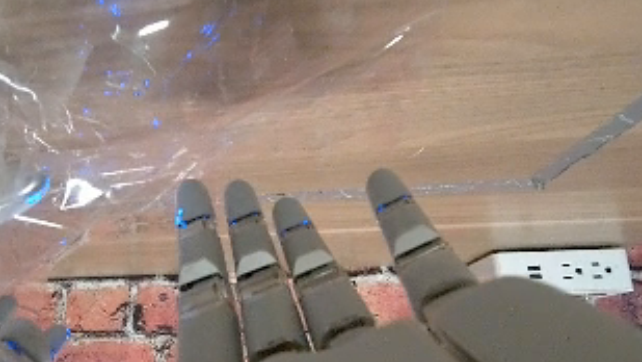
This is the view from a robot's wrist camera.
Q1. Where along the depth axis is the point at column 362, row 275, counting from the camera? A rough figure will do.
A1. 625 mm or so.

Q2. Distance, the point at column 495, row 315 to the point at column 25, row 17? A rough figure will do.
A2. About 171 mm.

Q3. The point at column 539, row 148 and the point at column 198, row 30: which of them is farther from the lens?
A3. That would be the point at column 539, row 148.

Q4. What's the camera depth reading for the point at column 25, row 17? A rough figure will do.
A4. It's 156 mm away.

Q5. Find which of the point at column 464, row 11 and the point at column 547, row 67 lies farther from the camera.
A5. I'd go with the point at column 547, row 67.

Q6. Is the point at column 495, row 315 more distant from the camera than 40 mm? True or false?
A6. true

